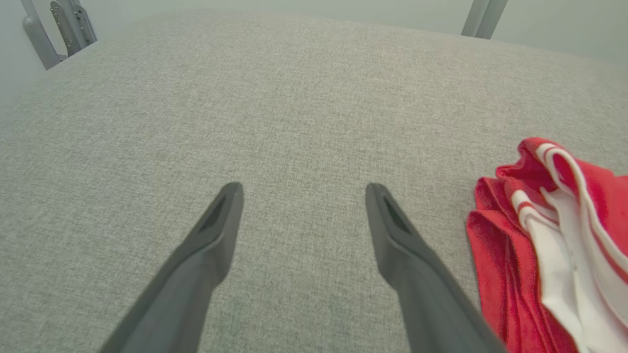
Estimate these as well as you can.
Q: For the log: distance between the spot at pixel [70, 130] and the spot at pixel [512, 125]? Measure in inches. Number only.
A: 13.1
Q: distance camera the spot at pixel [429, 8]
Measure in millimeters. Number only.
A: 663
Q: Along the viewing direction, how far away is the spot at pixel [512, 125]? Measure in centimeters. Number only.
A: 24.1
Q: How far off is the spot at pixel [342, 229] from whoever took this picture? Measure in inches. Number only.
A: 6.7
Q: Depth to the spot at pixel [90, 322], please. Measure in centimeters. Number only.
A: 13.1
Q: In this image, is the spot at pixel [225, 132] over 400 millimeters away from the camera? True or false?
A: False.
